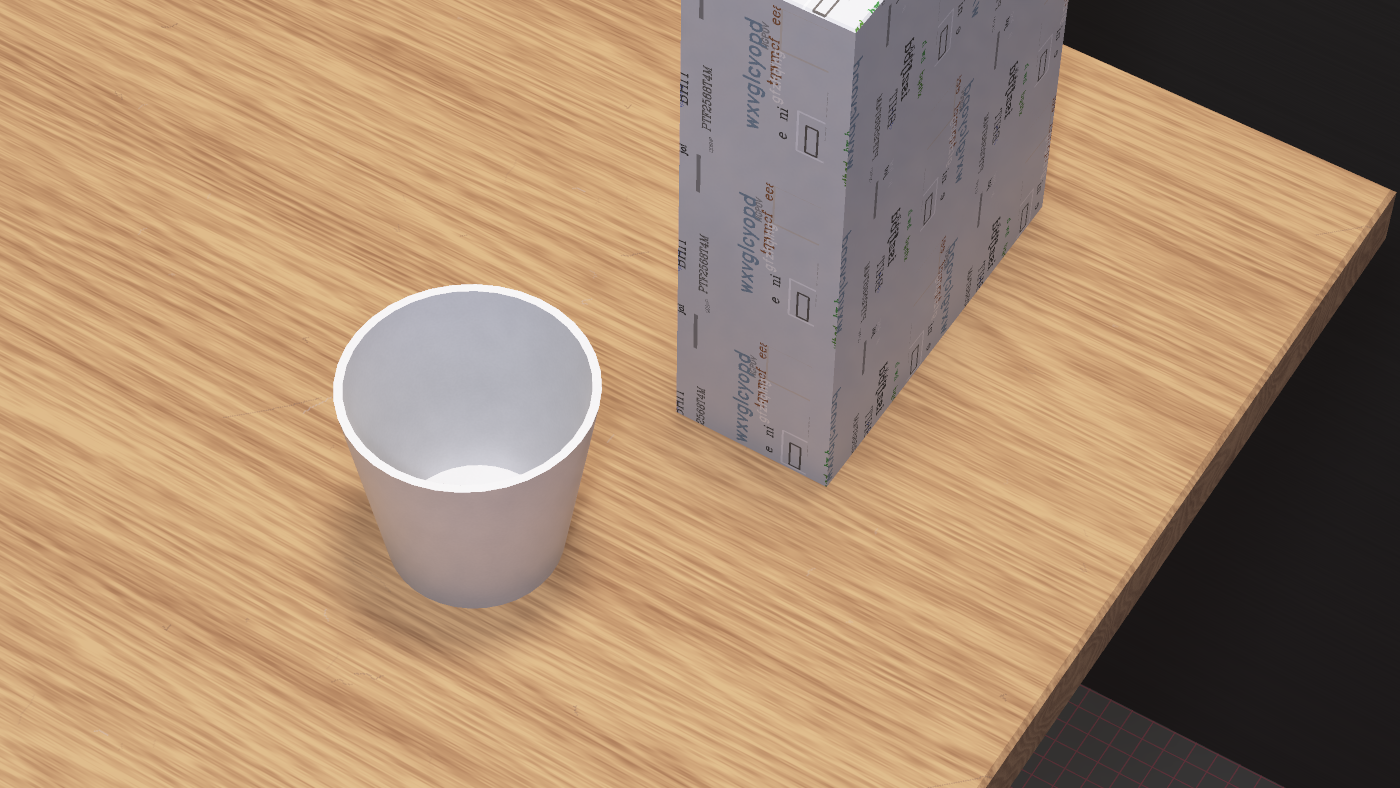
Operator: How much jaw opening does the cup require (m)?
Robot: 0.08 metres
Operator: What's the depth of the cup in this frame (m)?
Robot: 1.27 metres
